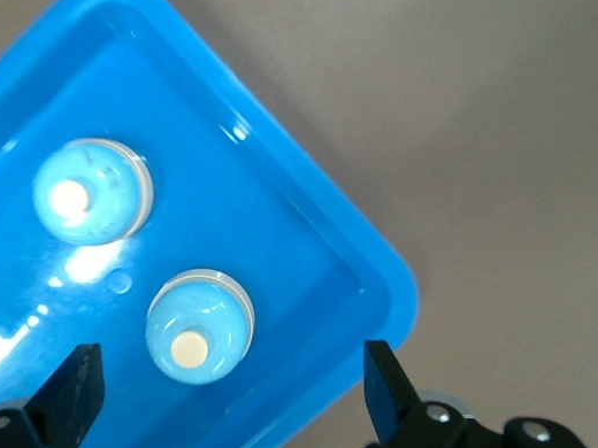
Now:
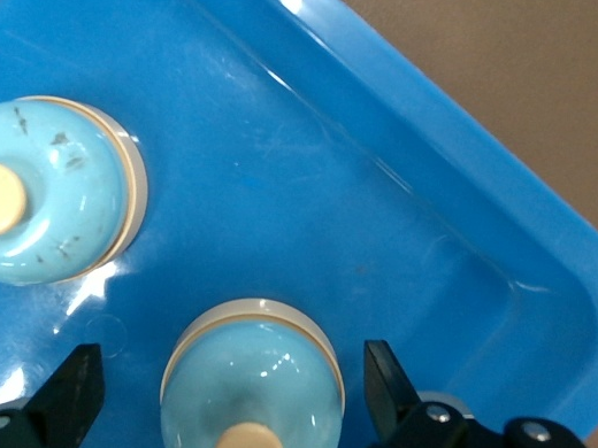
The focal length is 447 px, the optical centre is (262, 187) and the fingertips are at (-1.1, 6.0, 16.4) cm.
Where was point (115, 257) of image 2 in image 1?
[130, 236]
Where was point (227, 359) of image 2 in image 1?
[186, 300]
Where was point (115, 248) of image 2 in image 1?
[131, 231]
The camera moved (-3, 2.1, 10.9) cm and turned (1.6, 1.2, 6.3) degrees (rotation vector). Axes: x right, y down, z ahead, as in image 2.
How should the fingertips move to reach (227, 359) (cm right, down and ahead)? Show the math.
Same point in image 1: (186, 300)
Lens distortion: small
Corrected for the turn = (186, 300) rotated by (-1.6, -1.2, -6.3) degrees = (189, 322)
Parallax in x = 189 - 227 = -38 px
Pixels from centre = 189 - 262 = -73 px
Depth = (focal length · move right - pixels from centre · move ahead) / parallax = (447 · (-3) - (-73) · 10.9) / (-38) = (-1341 - (-795.7)) / (-38) = -545.3 / (-38) = 14.3 cm
Right of the camera = (x - centre x) · depth / focal length = (227 - 262) · 14.3 / 447 = -1.1 cm
Down from the camera = (y - centre y) · depth / focal length = (359 - 187) · 14.3 / 447 = 5.5 cm
From the fingertips = (right, down, depth) - fingertips = (-1.1, 5.5, 14.3) - (-1.1, 6.0, 16.4) = (0.0, -0.5, -2.1) cm
If I closed now, would that point be between the fingertips? yes
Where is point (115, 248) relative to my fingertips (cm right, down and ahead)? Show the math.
Same point in image 1: (131, 231)
Lens distortion: small, but the point shifts too little to triangulate reliably
Estimated depth ≈ 14.6 cm
Right of the camera = (x - centre x) · depth / focal length = (115 - 262) · 14.6 / 447 = -4.8 cm
Down from the camera = (y - centre y) · depth / focal length = (248 - 187) · 14.6 / 447 = 2.0 cm
From the fingertips = (right, down, depth) - fingertips = (-4.8, 2.0, 14.6) - (-1.1, 6.0, 16.4) = (-3.7, -4.0, -1.8) cm
If I closed now, would that point be between the fingertips? no
